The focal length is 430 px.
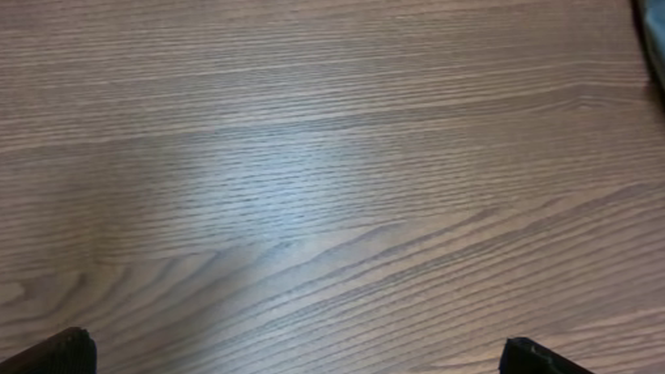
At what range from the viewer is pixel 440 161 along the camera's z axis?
37.1 centimetres

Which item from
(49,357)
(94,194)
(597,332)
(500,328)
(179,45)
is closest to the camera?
(49,357)

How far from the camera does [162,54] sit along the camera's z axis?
30.9cm

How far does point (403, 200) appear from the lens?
358 mm

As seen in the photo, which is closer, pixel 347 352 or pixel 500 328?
pixel 347 352

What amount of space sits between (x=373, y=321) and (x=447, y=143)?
0.533 feet

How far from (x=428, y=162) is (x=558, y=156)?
0.440 feet

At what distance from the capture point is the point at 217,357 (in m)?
0.30

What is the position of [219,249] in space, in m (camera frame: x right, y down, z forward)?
(-0.084, 0.046, 0.309)

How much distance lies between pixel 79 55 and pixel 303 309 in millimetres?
247

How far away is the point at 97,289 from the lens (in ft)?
0.92

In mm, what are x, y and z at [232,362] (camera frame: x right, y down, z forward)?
(-74, 130, 305)

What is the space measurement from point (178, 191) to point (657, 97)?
0.47m

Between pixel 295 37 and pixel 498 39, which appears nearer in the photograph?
pixel 295 37

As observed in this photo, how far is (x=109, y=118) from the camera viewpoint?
29.3 cm

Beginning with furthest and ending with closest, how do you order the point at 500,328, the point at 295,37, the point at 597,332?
the point at 597,332 > the point at 500,328 > the point at 295,37

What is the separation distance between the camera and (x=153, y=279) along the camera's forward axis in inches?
11.53

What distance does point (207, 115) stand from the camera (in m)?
0.32

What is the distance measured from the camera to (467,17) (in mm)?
392

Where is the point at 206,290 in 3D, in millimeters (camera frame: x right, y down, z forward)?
(-93, 76, 303)

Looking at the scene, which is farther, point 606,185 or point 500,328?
point 606,185

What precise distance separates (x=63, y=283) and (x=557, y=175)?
1.374 feet

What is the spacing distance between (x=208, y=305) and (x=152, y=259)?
5.3cm
